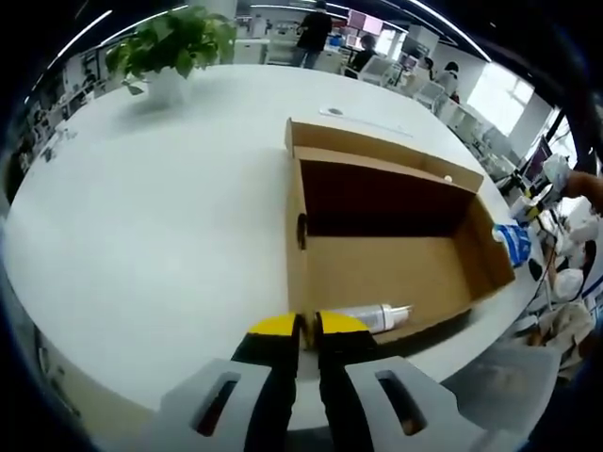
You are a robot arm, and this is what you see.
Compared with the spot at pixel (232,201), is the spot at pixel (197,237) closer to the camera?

yep

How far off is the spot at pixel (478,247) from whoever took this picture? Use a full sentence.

From the lens, the spot at pixel (478,247) is about 0.221 m away.

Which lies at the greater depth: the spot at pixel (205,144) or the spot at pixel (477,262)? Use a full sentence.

When the spot at pixel (205,144) and the spot at pixel (477,262) are compared by camera distance, the farther is the spot at pixel (205,144).

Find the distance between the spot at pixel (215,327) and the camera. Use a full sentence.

The distance between the lens and the spot at pixel (215,327) is 0.156 m.

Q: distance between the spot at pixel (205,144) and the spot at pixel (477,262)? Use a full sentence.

The direct distance between the spot at pixel (205,144) and the spot at pixel (477,262) works out to 0.491 m.

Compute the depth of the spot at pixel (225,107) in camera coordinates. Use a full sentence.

The camera sees the spot at pixel (225,107) at a depth of 0.394 m.

